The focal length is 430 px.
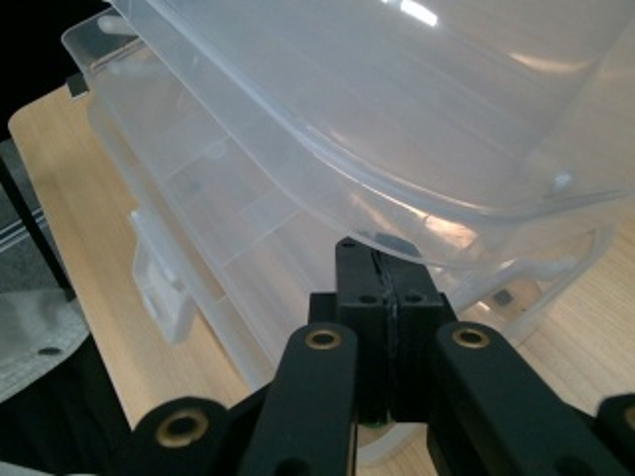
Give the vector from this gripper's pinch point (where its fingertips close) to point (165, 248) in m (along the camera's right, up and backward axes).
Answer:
(-0.097, 0.000, -0.129)

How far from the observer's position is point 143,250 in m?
0.282

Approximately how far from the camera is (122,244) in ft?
1.256

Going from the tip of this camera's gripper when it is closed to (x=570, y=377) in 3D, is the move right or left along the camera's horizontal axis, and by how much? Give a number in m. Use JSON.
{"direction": "right", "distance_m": 0.139}

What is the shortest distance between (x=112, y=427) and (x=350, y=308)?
305mm

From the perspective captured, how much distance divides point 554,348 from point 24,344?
0.392m

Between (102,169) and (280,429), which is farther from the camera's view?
(102,169)

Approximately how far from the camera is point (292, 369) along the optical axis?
0.209 ft

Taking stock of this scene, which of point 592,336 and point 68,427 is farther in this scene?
point 68,427

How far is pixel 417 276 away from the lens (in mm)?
92

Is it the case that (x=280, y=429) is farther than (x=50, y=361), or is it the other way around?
(x=50, y=361)

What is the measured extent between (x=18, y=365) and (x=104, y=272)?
89mm

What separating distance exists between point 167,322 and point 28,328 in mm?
197

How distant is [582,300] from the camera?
0.276m

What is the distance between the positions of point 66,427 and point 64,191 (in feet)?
0.765

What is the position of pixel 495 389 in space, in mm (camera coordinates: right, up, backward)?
(24, -20, -57)

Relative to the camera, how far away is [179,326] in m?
0.253

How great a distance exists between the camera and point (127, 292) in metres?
0.354

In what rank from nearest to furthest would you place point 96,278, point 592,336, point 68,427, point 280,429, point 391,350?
point 280,429, point 391,350, point 592,336, point 68,427, point 96,278

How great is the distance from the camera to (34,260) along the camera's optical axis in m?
1.139

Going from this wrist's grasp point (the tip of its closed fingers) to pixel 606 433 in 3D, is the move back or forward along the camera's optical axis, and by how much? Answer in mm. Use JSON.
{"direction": "back", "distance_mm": 59}

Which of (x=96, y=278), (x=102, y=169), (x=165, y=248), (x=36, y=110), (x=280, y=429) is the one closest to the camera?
(x=280, y=429)

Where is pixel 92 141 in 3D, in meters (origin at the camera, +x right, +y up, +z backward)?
(-0.240, 0.103, -0.470)

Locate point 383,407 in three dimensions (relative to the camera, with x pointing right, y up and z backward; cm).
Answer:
(1.3, -3.3, -8.2)

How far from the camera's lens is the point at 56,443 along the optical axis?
28.9 cm

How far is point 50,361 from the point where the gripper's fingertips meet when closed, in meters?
0.321
